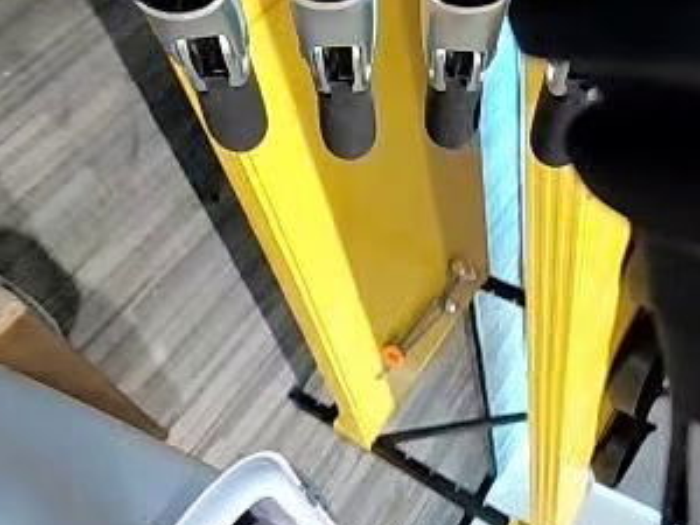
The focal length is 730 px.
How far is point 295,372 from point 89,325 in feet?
1.734

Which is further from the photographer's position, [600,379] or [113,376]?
[113,376]

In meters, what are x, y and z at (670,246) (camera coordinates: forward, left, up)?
(0.066, -0.030, 0.001)

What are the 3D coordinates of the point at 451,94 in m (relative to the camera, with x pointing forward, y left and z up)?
(0.173, -0.024, 0.039)

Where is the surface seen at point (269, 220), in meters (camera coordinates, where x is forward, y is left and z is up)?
(0.867, 0.093, 0.049)

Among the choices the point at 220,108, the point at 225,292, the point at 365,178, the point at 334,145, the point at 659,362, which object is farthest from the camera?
the point at 225,292

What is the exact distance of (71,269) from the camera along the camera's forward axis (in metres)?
0.932

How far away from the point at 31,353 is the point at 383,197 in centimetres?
52.8

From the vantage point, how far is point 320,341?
1.073m

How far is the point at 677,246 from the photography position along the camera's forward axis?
2.54 inches

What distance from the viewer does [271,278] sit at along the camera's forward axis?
1.272m

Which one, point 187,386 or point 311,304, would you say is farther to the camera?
point 187,386

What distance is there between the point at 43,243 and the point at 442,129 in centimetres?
80.0

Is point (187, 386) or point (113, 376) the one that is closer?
point (113, 376)

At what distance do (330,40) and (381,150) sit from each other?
2.799ft

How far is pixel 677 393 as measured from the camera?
0.247ft

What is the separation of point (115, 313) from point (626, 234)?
69.1cm

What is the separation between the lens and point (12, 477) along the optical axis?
54.0cm

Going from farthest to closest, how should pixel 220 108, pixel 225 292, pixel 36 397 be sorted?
pixel 225 292, pixel 36 397, pixel 220 108

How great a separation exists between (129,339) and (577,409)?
62.9cm

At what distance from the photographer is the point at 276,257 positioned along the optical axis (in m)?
0.926

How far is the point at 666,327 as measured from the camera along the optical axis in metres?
0.074

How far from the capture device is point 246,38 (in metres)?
0.150
